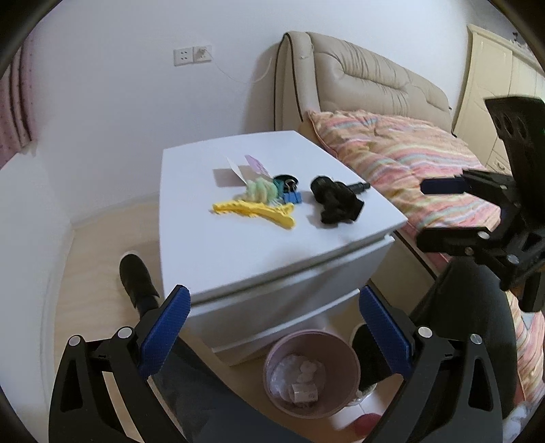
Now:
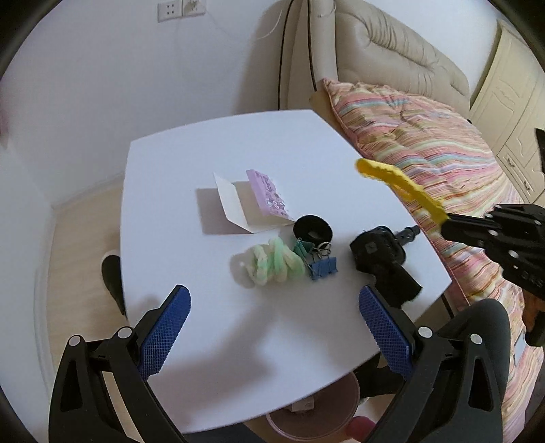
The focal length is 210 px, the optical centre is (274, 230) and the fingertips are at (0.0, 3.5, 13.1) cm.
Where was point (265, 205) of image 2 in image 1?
[256, 169]
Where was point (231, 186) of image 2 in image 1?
[237, 166]
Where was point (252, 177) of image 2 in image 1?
[249, 158]
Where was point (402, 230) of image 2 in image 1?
[354, 184]
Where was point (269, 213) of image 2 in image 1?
[258, 172]
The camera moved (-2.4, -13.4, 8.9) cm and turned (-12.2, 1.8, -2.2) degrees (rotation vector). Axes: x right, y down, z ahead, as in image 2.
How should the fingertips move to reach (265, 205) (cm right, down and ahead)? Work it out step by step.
Same point in image 1: (256, 169)
Lens distortion: small
Corrected for the turn = (256, 169) rotated by (12.2, -1.8, 2.2) degrees = (251, 115)
Disparity in y = 115 - 205 = -90 px
Pixels from centre = 115 - 230 = -115 px
Depth = (focal length · move down - pixels from centre · move ahead) / disparity = (210 · (-13.4) - (-115) · 8.9) / (-90) = (-2814 - (-1023.5)) / (-90) = -1790.5 / (-90) = 19.9 cm
Right of the camera = (x - centre x) · depth / focal length = (265 - 274) · 19.9 / 210 = -0.9 cm
Down from the camera = (y - centre y) · depth / focal length = (205 - 230) · 19.9 / 210 = -2.4 cm
From the fingertips = (right, down, depth) - fingertips = (-0.9, -2.4, 19.9) - (0.0, 3.5, 13.1) = (-0.9, -5.9, 6.8) cm
Between the fingers? no
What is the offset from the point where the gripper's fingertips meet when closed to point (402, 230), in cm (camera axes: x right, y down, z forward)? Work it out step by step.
Same point in image 1: (354, 184)
Lens distortion: noticeable, but triangulation still works here
Corrected for the turn = (354, 184) rotated by (12.2, -1.8, 2.2) degrees = (355, 138)
Disparity in y = 138 - 230 = -92 px
Pixels from centre = 138 - 230 = -92 px
Depth = (focal length · move down - pixels from centre · move ahead) / disparity = (210 · (-13.4) - (-92) · 8.9) / (-92) = (-2814 - (-818.8)) / (-92) = -1995.2 / (-92) = 21.7 cm
Right of the camera ≈ 15.2 cm
Down from the camera ≈ -0.1 cm
From the fingertips = (right, down, depth) - fingertips = (15.2, -0.1, 21.7) - (0.0, 3.5, 13.1) = (15.2, -3.6, 8.6) cm
Between the fingers? no
